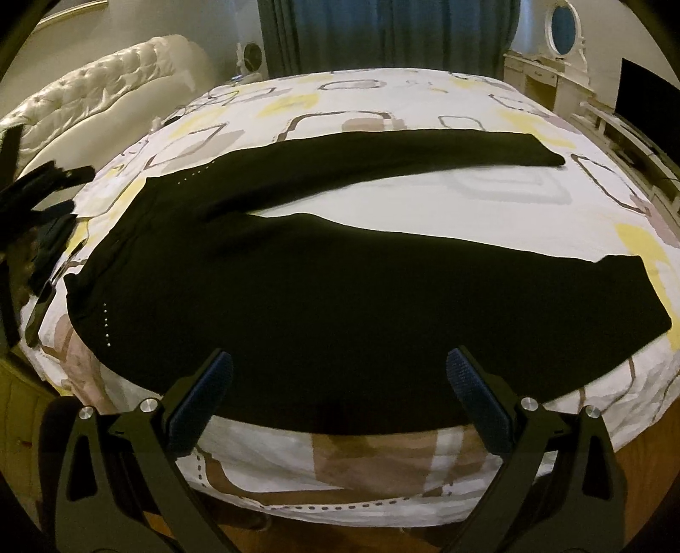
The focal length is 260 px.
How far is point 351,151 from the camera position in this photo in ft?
1.230

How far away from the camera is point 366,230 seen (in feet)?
0.862

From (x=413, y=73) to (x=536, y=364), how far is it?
140.9 centimetres

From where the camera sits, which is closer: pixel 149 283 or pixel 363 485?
pixel 363 485

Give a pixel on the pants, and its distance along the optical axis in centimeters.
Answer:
(297, 272), 23.2 centimeters

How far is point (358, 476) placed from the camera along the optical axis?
0.478 ft

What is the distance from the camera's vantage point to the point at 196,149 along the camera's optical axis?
537mm

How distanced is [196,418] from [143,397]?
0.176 meters

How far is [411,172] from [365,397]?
0.974 feet

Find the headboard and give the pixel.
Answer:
(106, 81)

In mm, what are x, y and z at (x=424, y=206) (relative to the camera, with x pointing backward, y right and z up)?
(-288, 98, 81)

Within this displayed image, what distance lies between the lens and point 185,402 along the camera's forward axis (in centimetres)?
6.7

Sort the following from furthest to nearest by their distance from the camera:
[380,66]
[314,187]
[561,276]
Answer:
[380,66], [314,187], [561,276]

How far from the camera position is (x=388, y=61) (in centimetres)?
211.5

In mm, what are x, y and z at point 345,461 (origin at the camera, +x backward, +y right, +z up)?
(-146, 3, -129)

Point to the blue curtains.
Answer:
(382, 33)

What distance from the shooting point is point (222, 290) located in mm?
227

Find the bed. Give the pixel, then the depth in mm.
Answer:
(361, 480), 146 mm

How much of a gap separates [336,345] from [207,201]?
0.270 metres

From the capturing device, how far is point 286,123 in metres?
0.541

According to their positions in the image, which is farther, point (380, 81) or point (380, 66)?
point (380, 66)
